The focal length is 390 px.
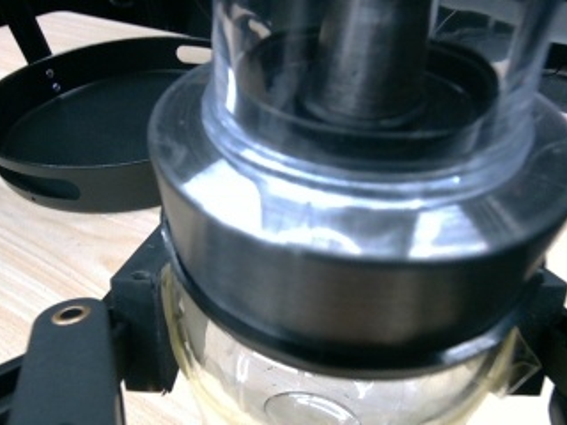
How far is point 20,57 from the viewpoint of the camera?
48.8cm

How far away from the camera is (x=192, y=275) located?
2.51 inches

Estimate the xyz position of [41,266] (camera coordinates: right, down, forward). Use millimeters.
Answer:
(-154, 35, 245)

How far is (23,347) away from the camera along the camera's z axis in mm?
204

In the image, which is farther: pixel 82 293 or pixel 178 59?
pixel 178 59

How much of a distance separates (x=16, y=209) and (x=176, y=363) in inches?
10.73

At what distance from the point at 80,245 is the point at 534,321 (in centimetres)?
26.1

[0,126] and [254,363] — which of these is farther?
[0,126]

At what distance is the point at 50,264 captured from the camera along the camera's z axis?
0.24 meters

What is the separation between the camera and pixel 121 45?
1.405ft

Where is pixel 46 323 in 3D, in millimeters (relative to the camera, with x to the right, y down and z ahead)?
(-40, 19, 64)

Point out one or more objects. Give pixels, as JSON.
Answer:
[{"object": "clear glass jar", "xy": [362, 293]}]

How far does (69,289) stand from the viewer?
0.23m

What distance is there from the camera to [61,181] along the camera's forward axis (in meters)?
0.26

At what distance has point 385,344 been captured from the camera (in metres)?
0.06

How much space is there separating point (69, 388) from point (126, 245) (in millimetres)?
219

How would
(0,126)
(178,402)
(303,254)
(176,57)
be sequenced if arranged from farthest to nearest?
(176,57), (0,126), (178,402), (303,254)

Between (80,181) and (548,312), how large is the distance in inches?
10.53
